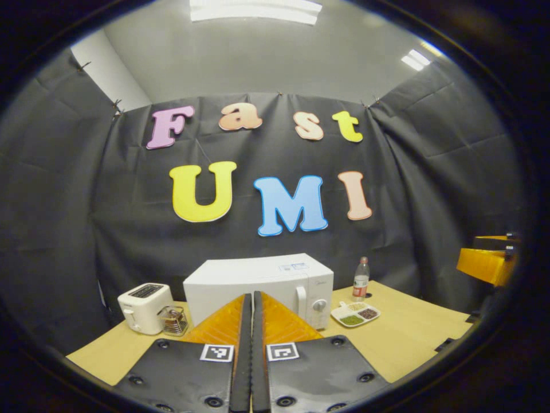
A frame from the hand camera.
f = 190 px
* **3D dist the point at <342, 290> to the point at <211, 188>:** 89.6 centimeters
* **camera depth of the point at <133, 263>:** 68.6 centimeters
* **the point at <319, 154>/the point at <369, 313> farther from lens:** The point at <319, 154>
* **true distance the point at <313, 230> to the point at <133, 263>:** 95.8 centimeters
